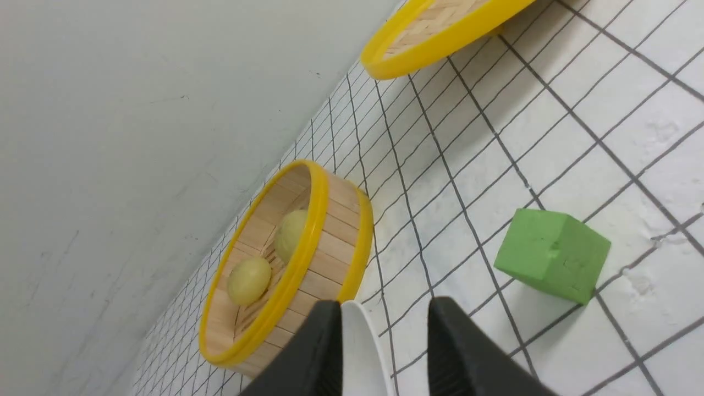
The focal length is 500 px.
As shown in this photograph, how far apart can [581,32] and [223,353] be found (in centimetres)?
38.5

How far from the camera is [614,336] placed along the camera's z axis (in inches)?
8.90

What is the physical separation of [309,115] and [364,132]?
24.5cm

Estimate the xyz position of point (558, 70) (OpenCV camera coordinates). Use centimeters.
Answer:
(13.6, -9.5, 34.8)

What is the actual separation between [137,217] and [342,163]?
48.7 centimetres

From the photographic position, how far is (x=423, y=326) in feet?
1.120

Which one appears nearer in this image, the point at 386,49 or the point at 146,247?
the point at 386,49

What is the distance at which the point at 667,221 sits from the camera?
230 mm

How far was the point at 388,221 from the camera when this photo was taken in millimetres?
451

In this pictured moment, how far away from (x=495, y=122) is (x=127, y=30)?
566mm

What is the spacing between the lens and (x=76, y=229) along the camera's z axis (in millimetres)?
902

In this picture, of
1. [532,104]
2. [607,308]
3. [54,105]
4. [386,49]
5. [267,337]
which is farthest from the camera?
[54,105]

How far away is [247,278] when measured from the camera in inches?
20.65

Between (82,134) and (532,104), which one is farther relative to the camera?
(82,134)

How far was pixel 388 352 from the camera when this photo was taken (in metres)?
0.362

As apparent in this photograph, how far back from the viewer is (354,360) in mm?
379

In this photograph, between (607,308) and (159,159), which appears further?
(159,159)

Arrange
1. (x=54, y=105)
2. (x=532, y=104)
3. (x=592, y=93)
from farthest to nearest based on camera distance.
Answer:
1. (x=54, y=105)
2. (x=532, y=104)
3. (x=592, y=93)

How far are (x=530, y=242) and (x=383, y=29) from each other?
31.0 centimetres

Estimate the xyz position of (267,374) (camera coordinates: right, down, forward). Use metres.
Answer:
(-0.016, 0.027, 0.082)

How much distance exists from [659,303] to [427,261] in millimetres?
174

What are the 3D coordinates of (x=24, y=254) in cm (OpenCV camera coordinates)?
(-62.2, 8.8, 92.0)

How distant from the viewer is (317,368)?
3.30 inches
